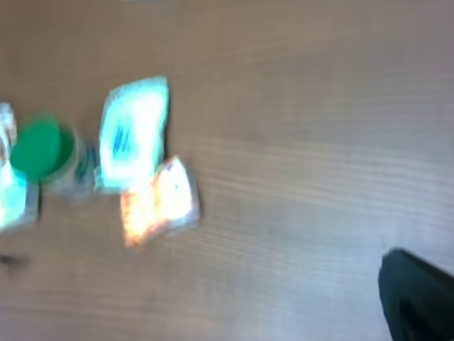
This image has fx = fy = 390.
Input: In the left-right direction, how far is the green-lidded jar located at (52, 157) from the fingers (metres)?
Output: Should be 0.140 metres to the left.
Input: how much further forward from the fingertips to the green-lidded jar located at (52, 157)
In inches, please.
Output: The green-lidded jar located at (52, 157) is 9.9 inches ahead.
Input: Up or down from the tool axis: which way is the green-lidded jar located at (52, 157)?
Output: For pointing at the green-lidded jar located at (52, 157), the required vertical shift in the gripper frame is down.
